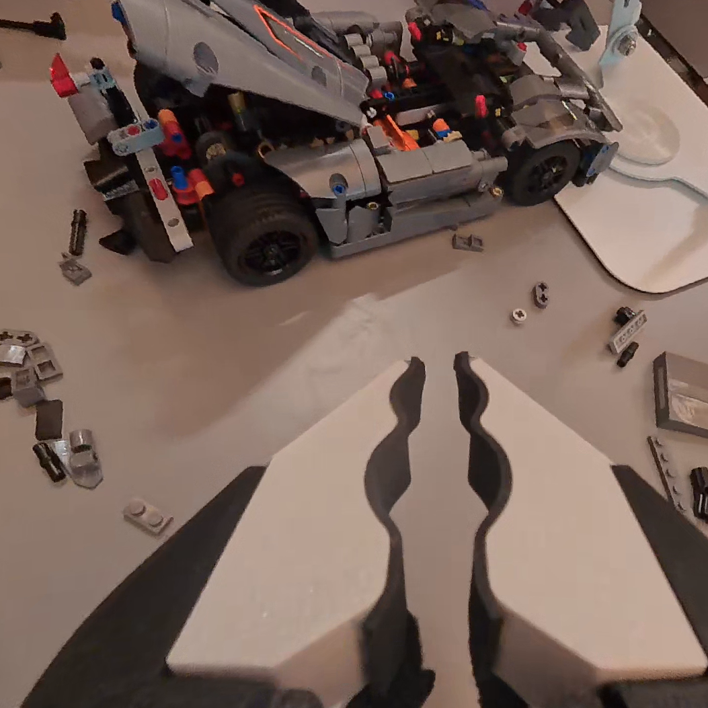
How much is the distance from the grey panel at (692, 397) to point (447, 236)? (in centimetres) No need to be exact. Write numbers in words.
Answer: fifteen centimetres
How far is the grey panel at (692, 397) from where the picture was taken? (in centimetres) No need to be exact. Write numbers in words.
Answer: twenty-five centimetres
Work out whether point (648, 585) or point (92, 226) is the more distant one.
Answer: point (92, 226)
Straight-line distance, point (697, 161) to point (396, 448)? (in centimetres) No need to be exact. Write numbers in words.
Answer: thirty-six centimetres
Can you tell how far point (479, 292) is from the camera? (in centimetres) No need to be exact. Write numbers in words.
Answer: twenty-eight centimetres
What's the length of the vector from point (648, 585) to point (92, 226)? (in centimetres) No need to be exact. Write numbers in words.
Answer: twenty-nine centimetres
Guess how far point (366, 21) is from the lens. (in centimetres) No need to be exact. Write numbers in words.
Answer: thirty-one centimetres
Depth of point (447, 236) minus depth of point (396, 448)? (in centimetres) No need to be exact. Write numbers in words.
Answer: twenty centimetres
